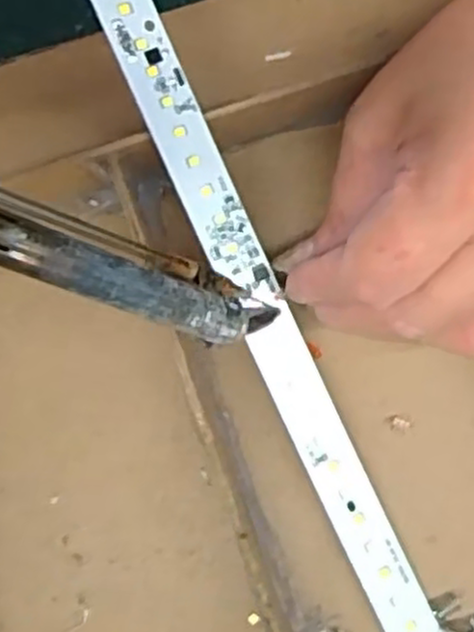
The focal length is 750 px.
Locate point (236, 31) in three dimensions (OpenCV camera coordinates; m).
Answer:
(0.000, -0.106, 0.275)

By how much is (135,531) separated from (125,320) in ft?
0.238

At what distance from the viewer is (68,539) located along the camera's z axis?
0.265 metres

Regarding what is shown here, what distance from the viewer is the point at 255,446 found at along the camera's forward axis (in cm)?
26.5

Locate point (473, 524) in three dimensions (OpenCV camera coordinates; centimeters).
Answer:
(8.2, 7.2, 26.0)

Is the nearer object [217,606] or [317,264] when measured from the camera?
[317,264]

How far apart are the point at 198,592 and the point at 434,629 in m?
0.080

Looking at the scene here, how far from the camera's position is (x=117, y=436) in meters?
0.267

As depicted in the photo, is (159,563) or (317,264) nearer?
(317,264)

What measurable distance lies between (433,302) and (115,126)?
13.8 cm

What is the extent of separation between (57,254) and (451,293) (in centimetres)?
10.1

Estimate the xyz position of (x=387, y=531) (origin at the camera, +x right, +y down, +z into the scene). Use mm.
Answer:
(51, 72, 255)

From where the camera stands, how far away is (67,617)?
26.2 cm

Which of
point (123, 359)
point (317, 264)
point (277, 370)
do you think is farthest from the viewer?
point (123, 359)

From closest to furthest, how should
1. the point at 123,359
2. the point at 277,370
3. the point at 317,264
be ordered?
the point at 317,264 < the point at 277,370 < the point at 123,359

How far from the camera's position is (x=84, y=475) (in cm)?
26.6

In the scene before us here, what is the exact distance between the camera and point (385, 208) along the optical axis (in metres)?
0.189

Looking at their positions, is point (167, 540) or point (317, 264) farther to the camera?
point (167, 540)

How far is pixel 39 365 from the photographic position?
10.68 inches

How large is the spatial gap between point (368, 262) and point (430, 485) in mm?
104

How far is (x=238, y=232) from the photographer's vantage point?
243 millimetres

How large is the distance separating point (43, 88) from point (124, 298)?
0.123 meters

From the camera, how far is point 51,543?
0.868 feet
